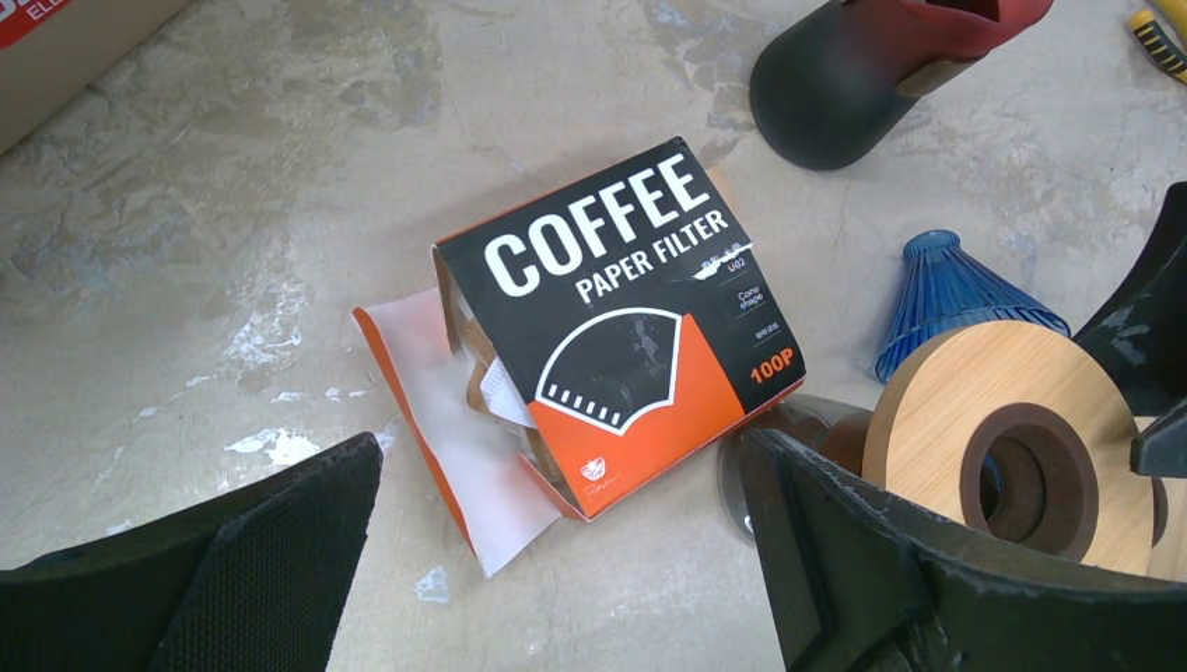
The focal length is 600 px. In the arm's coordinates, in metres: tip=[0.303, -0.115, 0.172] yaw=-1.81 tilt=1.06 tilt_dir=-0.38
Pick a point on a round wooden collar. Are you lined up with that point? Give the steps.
Round wooden collar: pixel (1002, 430)
Spot straight below the gripper: (508, 450)
Offset right in the picture ≈ 0.153 m
Offset up in the picture ≈ 0.005 m
Picture right, in the arm's axes = (cos(yaw), sin(yaw)) = (cos(-1.81), sin(-1.81)) = (-0.237, -0.972)
Picture up, in the arm's axes = (-sin(yaw), cos(yaw)) = (0.972, -0.237)
Move = offset right × picture right + offset up × picture up = 0.153 × (-0.237, -0.972) + 0.005 × (0.972, -0.237) = (-0.031, -0.150) m
Goal = tip + move = (0.303, -0.115) + (-0.031, -0.150) = (0.272, -0.265) m
Distance to move = √((-0.031)² + (-0.150)²) = 0.153 m
Lined up (within 0.02 m)? 0.153 ≥ 0.02, so no
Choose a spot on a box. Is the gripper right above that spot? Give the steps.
Box: pixel (599, 314)
Spot straight below the gripper: (508, 450)
Offset right in the picture ≈ 0.033 m
Offset up in the picture ≈ 0.059 m
Picture right, in the arm's axes = (cos(yaw), sin(yaw)) = (cos(-1.81), sin(-1.81)) = (-0.237, -0.972)
Picture up, in the arm's axes = (-sin(yaw), cos(yaw)) = (0.972, -0.237)
Move = offset right × picture right + offset up × picture up = 0.033 × (-0.237, -0.972) + 0.059 × (0.972, -0.237) = (0.050, -0.046) m
Goal = tip + move = (0.303, -0.115) + (0.050, -0.046) = (0.353, -0.161) m
Distance to move = √(0.050² + (-0.046)²) = 0.068 m
Lined up (within 0.02 m)? 0.068 ≥ 0.02, so no
